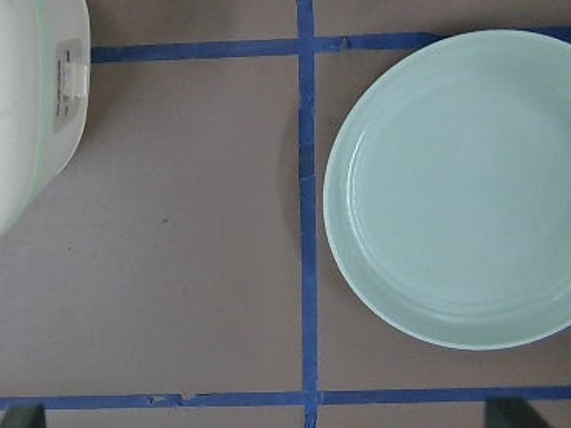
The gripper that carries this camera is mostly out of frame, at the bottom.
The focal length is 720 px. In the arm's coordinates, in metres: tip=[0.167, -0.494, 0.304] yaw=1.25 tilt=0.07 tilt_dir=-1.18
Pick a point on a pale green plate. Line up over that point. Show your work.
Pale green plate: pixel (491, 175)
Going straight down, the gripper lands at: (251, 180)
Gap right in the image ≈ 0.151 m
Gap up in the image ≈ 0.003 m
Image right, in the arm's axes = (cos(yaw), sin(yaw)) = (cos(1.25), sin(1.25)) = (0.315, 0.949)
Image up, in the arm's axes = (-sin(yaw), cos(yaw)) = (-0.949, 0.315)
Move = gap right × image right + gap up × image up = 0.151 × (0.315, 0.949) + 0.003 × (-0.949, 0.315) = (0.045, 0.144) m
Target = tip + move = (0.167, -0.494) + (0.045, 0.144) = (0.212, -0.350) m
Length of the move = √(0.045² + 0.144²) = 0.151 m
Already lined up (within 0.02 m)? 0.151 ≥ 0.02, so no
